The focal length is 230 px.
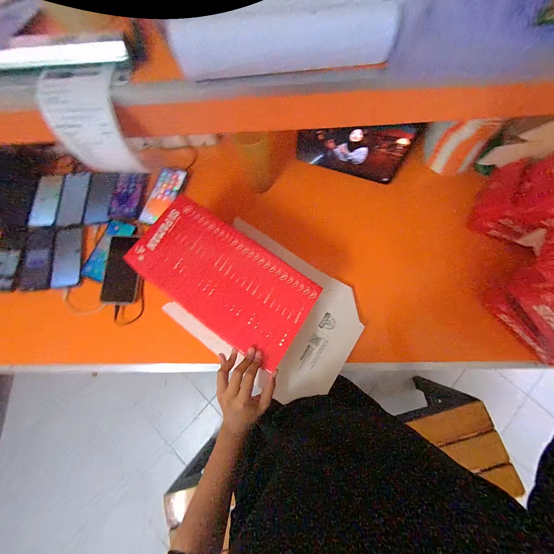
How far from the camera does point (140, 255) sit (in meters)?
0.46

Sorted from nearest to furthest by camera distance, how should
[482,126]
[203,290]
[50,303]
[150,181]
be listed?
[203,290]
[482,126]
[150,181]
[50,303]

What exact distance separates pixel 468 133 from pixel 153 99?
631 mm

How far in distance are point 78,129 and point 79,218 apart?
0.42 m

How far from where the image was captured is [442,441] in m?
0.88

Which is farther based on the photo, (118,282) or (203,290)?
(118,282)

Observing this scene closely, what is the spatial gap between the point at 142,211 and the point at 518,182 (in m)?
0.84

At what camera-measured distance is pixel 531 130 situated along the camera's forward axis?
1.404ft

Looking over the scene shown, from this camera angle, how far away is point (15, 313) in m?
0.69

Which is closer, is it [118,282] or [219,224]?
[219,224]

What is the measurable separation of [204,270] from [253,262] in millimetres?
95

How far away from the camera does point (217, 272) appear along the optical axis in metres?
0.44

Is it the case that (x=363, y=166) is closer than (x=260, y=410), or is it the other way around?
(x=260, y=410)

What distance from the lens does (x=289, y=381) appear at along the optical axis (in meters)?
0.48

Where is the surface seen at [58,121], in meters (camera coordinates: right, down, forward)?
(-0.259, -0.185, 0.276)

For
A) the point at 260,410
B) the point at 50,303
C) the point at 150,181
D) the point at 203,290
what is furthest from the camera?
the point at 50,303

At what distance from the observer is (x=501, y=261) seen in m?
0.51

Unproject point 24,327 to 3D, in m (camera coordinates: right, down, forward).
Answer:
(-0.765, 0.152, 0.706)

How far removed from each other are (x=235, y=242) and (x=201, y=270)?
84 millimetres

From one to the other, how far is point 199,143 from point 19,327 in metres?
0.76

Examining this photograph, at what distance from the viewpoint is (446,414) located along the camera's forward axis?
35.57 inches

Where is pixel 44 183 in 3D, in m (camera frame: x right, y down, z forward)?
(-0.629, -0.253, 0.629)

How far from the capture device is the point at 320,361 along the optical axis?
1.640 feet
